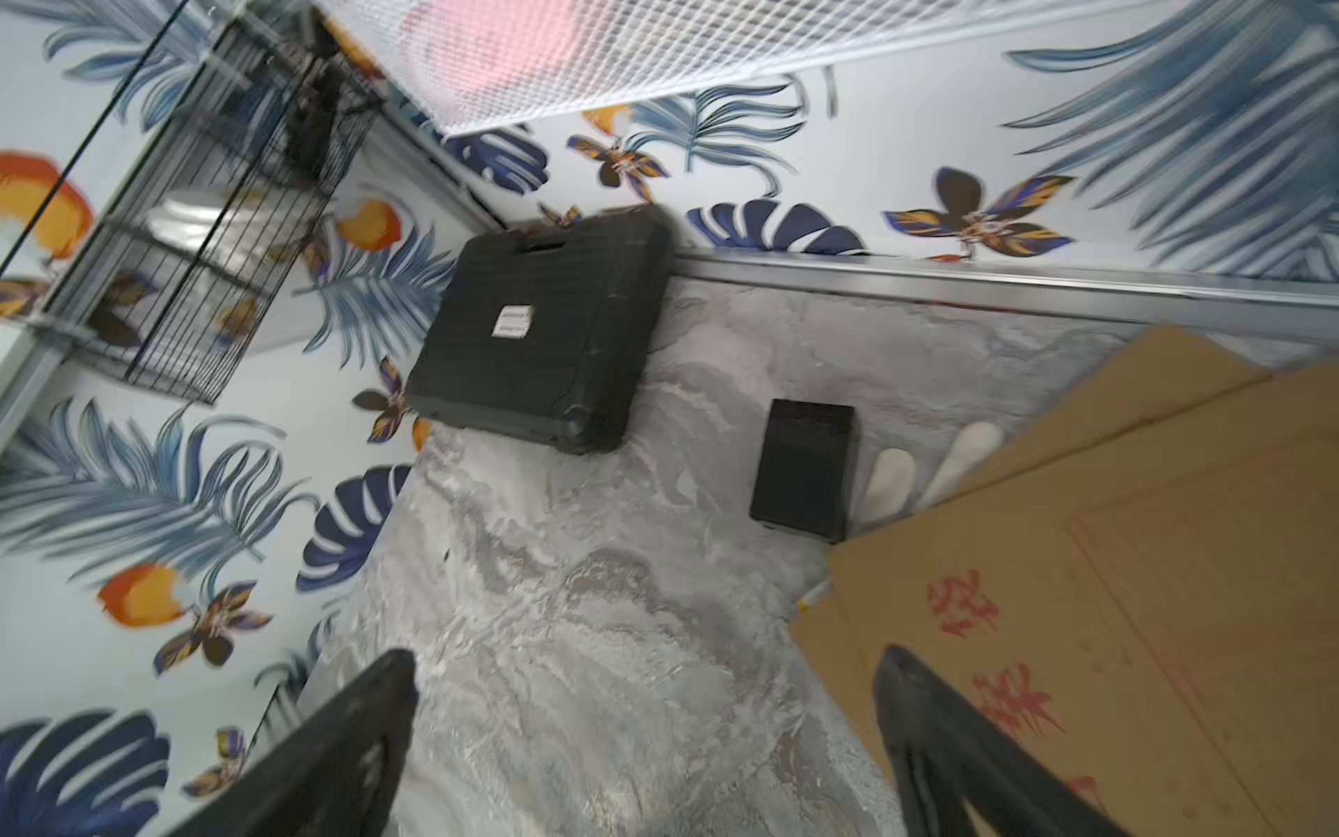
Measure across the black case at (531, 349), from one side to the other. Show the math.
True size: about 26.0 cm
Edges: (508, 434), (565, 230)
Apparent size = sqrt((565 - 508)^2 + (434 - 230)^2) = 212 px
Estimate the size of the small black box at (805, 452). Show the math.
True size: about 10.1 cm
Edges: (796, 530), (812, 403)
Apparent size = sqrt((812 - 796)^2 + (530 - 403)^2) = 128 px
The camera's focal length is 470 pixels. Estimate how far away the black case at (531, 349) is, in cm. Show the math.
Distance from the camera = focal length * true size / apparent size = 470 * 26.0 / 212 = 57.6 cm
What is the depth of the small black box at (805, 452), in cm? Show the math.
Distance from the camera = focal length * true size / apparent size = 470 * 10.1 / 128 = 37.1 cm
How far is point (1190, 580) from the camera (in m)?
0.283
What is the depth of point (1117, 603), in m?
0.295
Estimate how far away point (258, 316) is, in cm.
48.3
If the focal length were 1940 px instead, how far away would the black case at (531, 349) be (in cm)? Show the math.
Distance from the camera = focal length * true size / apparent size = 1940 * 26.0 / 212 = 237.9 cm
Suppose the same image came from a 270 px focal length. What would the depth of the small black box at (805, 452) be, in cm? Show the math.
Distance from the camera = focal length * true size / apparent size = 270 * 10.1 / 128 = 21.3 cm
